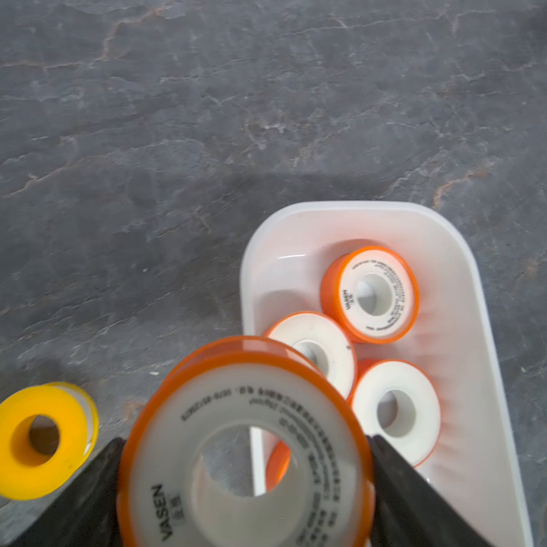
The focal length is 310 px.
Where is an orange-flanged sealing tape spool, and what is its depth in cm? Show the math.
Pixel: (245, 380)
Endpoints: (127, 441), (366, 441)
Size in pixels = 366 - 127 = 239 px
Physical size: about 6.3 cm
Distance = focal length * physical size / size in pixels = 310 * 6.3 / 239 = 8.2 cm
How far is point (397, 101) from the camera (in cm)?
30.6
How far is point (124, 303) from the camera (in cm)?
22.7
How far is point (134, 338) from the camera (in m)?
0.22
